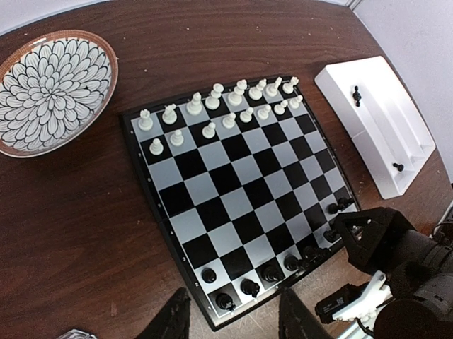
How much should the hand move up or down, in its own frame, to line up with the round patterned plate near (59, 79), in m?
You'd move 0.106 m up.
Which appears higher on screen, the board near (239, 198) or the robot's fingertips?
The board near (239, 198) is higher in the image.
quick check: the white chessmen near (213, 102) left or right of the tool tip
Left.
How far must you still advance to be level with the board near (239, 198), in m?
About 0.185 m, forward only.
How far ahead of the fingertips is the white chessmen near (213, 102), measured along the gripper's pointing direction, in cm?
Approx. 25.3 cm.
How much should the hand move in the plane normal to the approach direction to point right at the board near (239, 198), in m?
The gripper should go 0.005 m right and 0.054 m down.
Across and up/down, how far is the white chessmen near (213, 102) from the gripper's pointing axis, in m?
Move 0.029 m left and 0.050 m up.
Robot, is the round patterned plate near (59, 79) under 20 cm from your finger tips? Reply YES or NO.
NO
